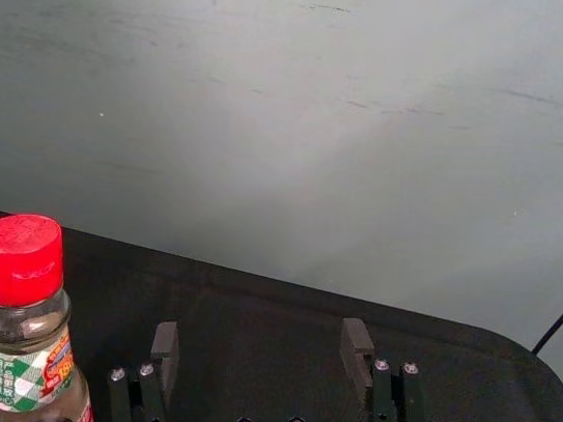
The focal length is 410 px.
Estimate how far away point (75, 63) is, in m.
0.70
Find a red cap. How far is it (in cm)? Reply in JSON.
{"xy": [19, 247], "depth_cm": 14.6}
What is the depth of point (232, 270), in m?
0.42
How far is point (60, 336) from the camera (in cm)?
17.2
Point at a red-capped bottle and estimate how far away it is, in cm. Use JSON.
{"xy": [37, 392], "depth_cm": 16.9}
